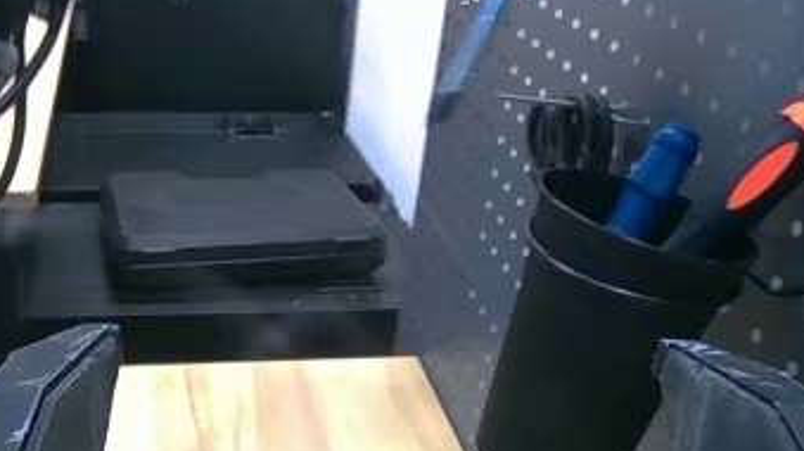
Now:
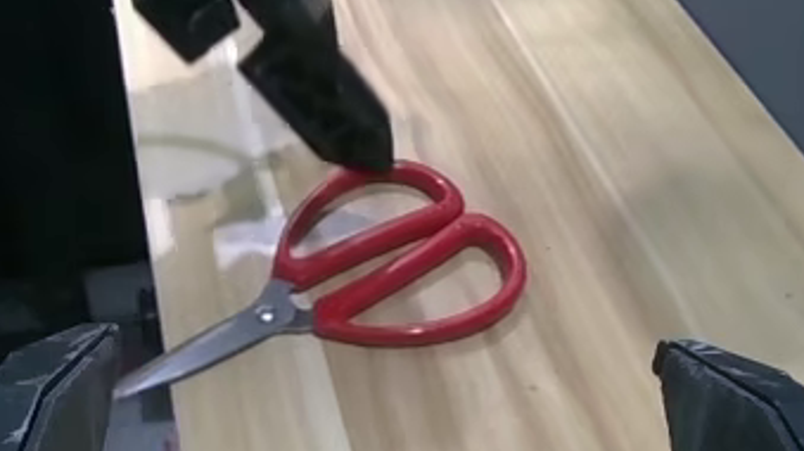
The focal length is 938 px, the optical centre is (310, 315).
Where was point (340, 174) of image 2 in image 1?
out of view
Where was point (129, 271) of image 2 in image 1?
out of view
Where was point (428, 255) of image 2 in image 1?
out of view
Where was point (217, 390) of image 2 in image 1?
out of view
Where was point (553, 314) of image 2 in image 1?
out of view
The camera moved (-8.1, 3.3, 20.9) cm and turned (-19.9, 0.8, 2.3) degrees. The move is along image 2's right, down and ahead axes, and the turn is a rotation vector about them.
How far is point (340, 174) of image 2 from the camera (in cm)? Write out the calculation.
Match in image 1: out of view, so can't triangulate
Depth by eye ≈ 37.3 cm
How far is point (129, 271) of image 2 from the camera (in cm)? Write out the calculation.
Match in image 1: out of view, so can't triangulate
Depth by eye ≈ 109.2 cm
